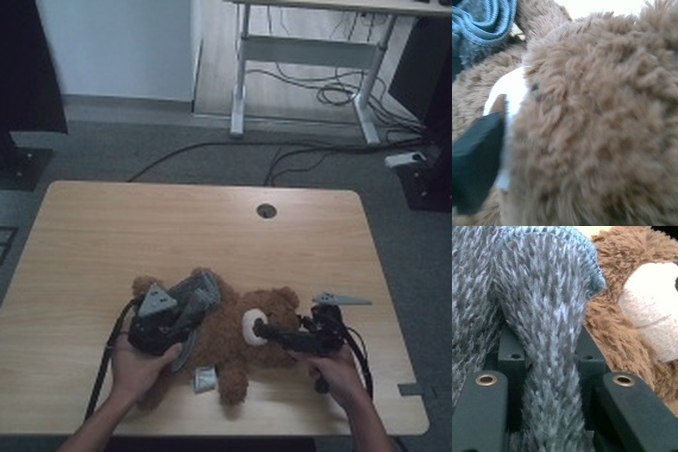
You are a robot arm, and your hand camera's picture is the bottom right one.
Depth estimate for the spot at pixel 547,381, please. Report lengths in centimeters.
around 8.2 cm
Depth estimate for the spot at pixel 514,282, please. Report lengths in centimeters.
around 9.6 cm
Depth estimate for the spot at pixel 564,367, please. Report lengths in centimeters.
around 8.4 cm
